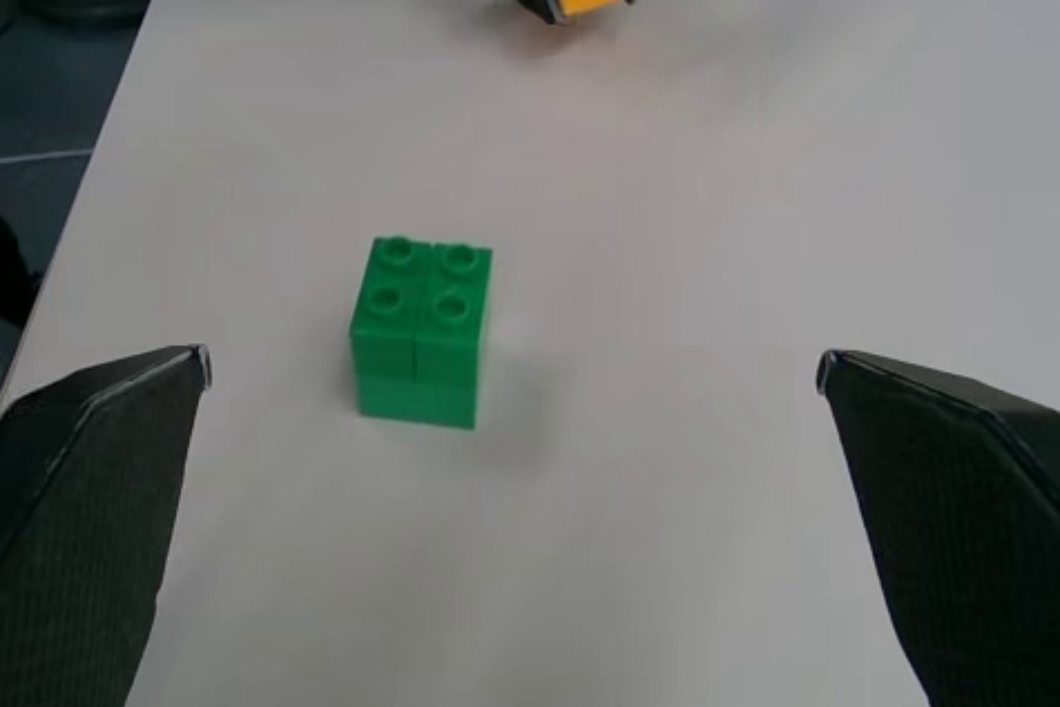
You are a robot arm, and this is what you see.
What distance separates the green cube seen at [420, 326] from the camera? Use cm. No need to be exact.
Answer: Its depth is about 19 centimeters.
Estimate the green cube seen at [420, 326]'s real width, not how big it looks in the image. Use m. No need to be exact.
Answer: Probably around 0.03 meters.
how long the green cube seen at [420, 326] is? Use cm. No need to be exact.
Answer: Somewhere around 4 centimeters.
